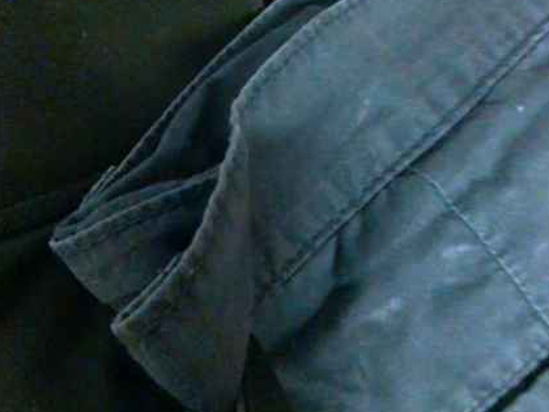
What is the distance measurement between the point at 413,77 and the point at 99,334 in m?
0.107

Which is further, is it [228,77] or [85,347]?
[228,77]

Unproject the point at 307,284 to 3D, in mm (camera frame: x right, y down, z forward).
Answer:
(8, 20, 110)

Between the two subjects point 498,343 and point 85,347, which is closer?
point 85,347

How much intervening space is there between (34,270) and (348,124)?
90mm

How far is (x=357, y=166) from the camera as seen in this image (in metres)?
0.115

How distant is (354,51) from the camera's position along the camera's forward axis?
12.0 cm

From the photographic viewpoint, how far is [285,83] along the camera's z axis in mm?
114

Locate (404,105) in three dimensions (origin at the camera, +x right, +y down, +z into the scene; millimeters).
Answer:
(34, -27, 119)

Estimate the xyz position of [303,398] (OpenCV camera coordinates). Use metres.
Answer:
(0.007, 0.048, 0.107)

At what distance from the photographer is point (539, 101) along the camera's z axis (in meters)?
0.132

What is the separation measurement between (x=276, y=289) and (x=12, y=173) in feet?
0.244

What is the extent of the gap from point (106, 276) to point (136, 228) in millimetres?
14

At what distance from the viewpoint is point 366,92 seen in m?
0.118

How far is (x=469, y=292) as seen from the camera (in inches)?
4.69

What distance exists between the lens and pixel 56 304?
0.327ft

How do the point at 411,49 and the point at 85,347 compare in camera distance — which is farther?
the point at 411,49

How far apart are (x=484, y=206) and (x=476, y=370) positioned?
0.143ft

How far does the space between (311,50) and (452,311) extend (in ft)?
0.259

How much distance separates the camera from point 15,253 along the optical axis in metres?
0.098

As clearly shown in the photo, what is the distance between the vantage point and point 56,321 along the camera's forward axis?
0.099m
